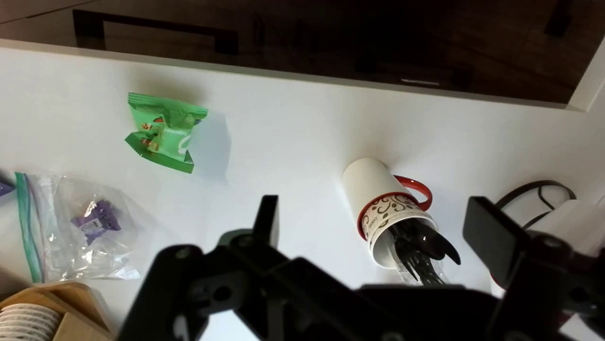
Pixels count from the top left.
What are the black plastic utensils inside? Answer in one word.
Mug

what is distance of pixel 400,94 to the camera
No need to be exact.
About 0.48 m

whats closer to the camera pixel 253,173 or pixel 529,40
Pixel 253,173

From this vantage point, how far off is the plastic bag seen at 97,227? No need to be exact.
About 0.48 m

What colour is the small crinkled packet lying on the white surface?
Green

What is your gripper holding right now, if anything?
Nothing

